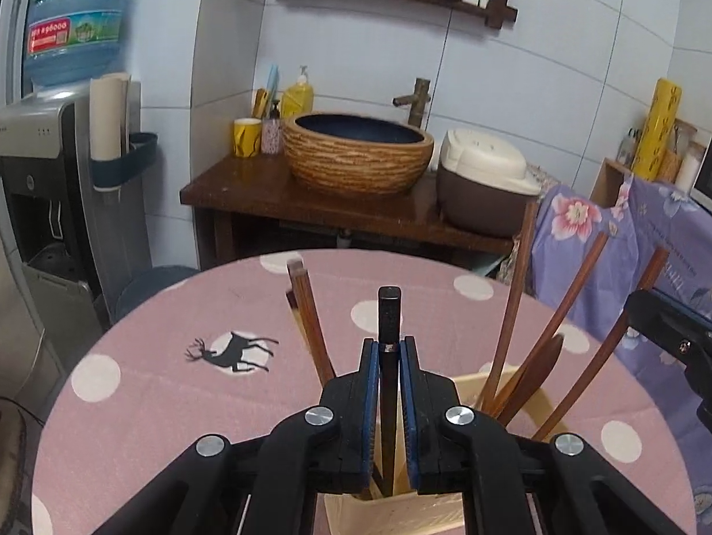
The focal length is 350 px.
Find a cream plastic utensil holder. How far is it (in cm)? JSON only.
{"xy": [389, 520], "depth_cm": 16.8}
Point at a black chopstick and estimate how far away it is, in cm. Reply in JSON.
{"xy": [389, 315], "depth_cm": 12.7}
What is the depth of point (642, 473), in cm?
29.3
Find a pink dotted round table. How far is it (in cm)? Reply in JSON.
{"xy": [159, 333], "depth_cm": 36.8}
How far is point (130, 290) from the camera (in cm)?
74.8
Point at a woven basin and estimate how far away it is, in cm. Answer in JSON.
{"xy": [357, 154], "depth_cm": 71.6}
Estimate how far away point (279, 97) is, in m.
1.037
